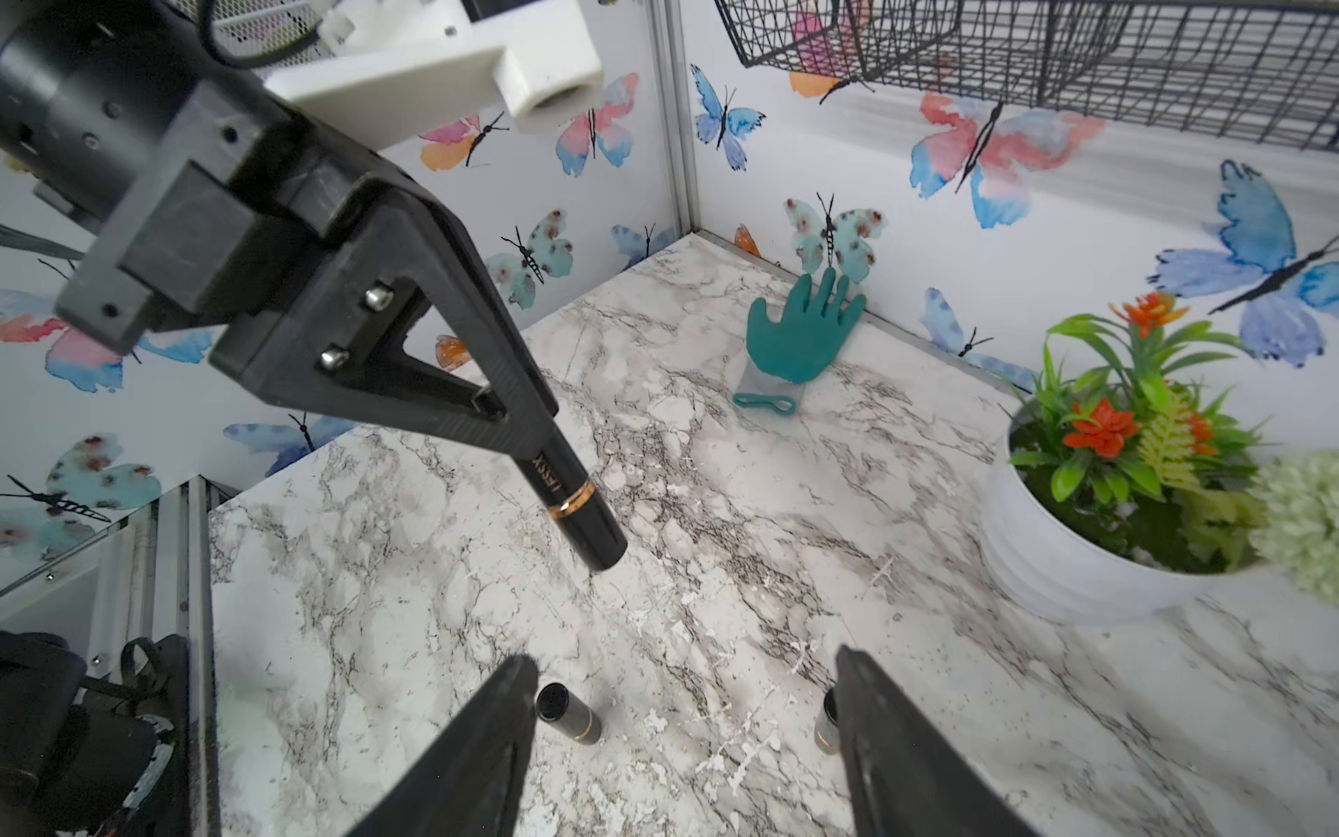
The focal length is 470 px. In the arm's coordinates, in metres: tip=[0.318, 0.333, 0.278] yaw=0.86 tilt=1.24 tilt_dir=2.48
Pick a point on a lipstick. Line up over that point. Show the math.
Lipstick: pixel (579, 507)
Where the gripper would land: (725, 832)
Error right in the picture ≈ -0.038 m
Error up in the picture ≈ 0.065 m
Picture right, in the arm's axes = (cos(yaw), sin(yaw)) = (cos(0.86), sin(0.86)) = (0.652, 0.758)
Picture up, in the arm's axes = (-sin(yaw), cos(yaw)) = (-0.758, 0.652)
Move = error right × picture right + error up × picture up = -0.038 × (0.652, 0.758) + 0.065 × (-0.758, 0.652) = (-0.074, 0.014) m
Target = tip + move = (0.318, 0.333) + (-0.074, 0.014) = (0.244, 0.347) m
Distance to move = √((-0.074)² + 0.014²) = 0.075 m
Lined up before moving (within 0.02 m)? 0.075 ≥ 0.02, so no
